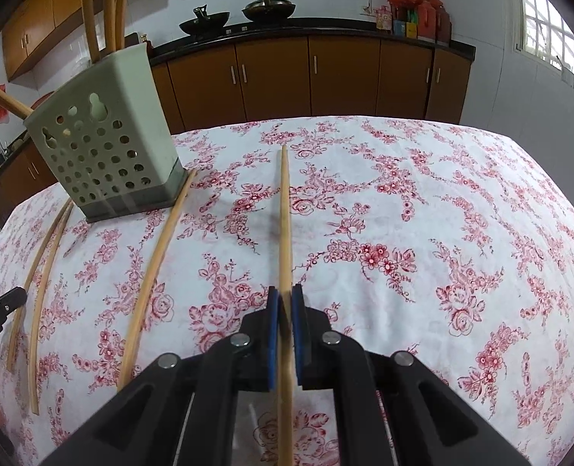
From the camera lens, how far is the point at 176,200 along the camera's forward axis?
19.6 cm

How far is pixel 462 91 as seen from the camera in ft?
3.568

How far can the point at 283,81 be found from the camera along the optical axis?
1.101m

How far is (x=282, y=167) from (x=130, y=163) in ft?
0.452

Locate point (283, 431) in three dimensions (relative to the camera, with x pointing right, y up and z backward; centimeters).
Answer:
(-0.2, -9.5, -8.3)

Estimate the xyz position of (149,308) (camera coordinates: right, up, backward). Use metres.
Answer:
(-0.090, -0.049, -0.130)

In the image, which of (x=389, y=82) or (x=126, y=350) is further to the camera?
(x=389, y=82)

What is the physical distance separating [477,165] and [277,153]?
0.846 ft

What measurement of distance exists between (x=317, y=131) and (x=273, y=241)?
176 millimetres

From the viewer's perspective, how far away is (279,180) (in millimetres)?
206

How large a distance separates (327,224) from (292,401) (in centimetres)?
11.8

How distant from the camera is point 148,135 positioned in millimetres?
150

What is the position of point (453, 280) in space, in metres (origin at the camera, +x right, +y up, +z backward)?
(0.112, -0.031, -0.127)

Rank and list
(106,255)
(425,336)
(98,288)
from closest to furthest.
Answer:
(425,336) < (98,288) < (106,255)

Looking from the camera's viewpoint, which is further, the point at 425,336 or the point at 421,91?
the point at 421,91

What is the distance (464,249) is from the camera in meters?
0.142

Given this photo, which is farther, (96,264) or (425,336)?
(96,264)

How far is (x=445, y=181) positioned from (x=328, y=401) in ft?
0.733

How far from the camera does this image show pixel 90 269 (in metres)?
0.151

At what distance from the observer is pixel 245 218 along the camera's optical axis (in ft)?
0.583

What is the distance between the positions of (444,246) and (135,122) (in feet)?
0.805

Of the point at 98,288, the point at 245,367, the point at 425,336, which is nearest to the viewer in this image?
the point at 245,367

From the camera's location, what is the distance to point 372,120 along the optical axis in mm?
297
